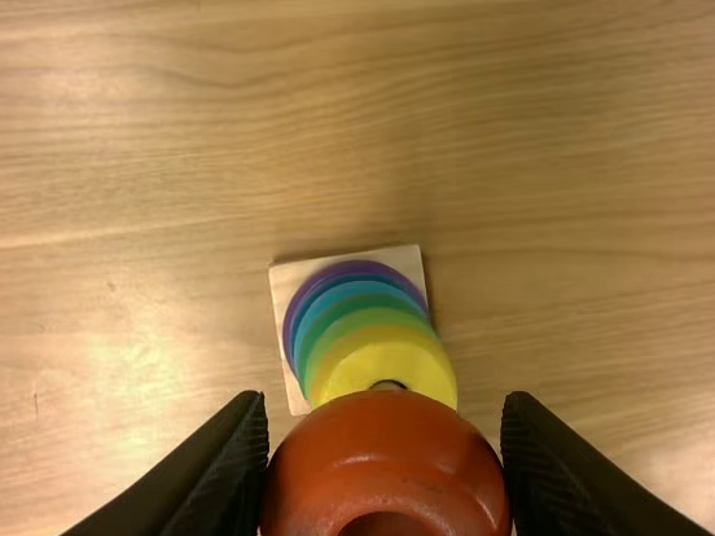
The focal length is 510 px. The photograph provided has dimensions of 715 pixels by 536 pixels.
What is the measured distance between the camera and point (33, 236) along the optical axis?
0.277 metres

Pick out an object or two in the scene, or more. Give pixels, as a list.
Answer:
- smooth yellow ring (380, 356)
- orange ring (386, 456)

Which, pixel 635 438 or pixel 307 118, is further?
pixel 635 438

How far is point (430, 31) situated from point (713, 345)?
275mm

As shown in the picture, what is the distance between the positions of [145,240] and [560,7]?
0.280m

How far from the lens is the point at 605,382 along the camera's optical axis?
12.64 inches

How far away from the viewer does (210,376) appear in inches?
11.58

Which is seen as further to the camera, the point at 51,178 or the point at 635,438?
the point at 635,438

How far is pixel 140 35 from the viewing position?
0.899ft

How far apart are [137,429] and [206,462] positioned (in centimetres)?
25.7

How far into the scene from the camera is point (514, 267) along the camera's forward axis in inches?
12.13

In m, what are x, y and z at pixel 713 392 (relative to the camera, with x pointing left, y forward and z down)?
(-0.239, 0.331, 0.084)

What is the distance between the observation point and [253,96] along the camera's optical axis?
28.3 cm

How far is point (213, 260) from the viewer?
11.37 inches

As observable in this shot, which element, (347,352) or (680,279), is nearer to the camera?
(347,352)

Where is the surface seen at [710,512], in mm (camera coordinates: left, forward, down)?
(-241, 338, 167)

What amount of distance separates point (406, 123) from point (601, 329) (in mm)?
180

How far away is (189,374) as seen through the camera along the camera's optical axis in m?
0.293
